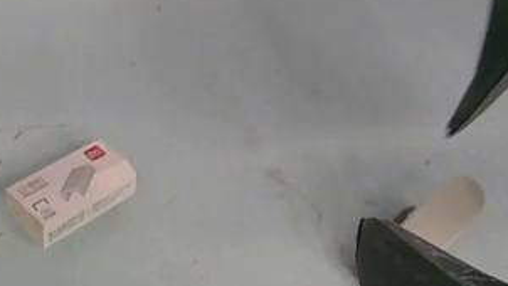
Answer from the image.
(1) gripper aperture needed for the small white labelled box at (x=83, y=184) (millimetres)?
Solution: 33 mm
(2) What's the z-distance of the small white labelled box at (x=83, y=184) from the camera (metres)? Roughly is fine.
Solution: 0.33 m
